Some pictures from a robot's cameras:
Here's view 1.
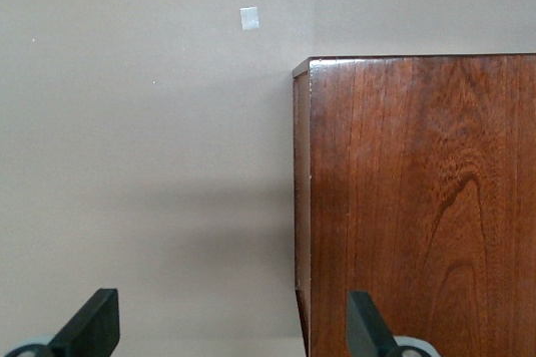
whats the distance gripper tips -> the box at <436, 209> 281 mm.
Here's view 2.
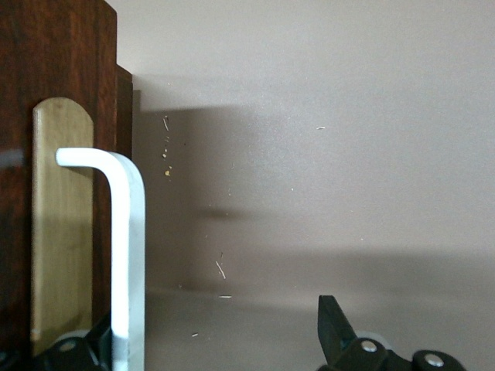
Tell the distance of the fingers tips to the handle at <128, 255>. 73 mm.
